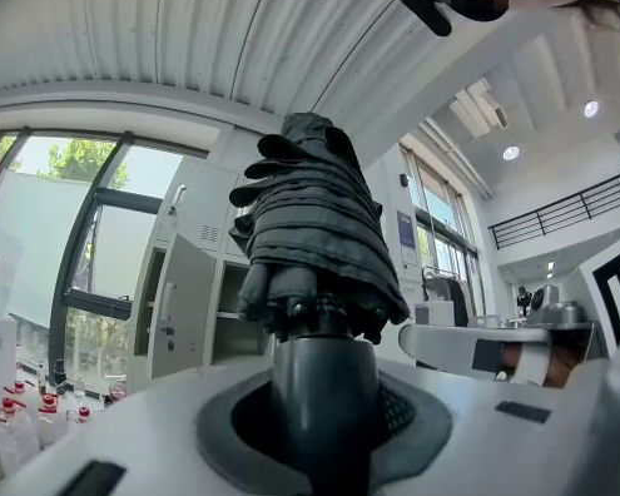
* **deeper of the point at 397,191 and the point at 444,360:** the point at 397,191
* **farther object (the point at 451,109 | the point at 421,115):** the point at 451,109
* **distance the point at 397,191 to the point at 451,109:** 347 centimetres
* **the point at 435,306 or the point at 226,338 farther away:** the point at 435,306
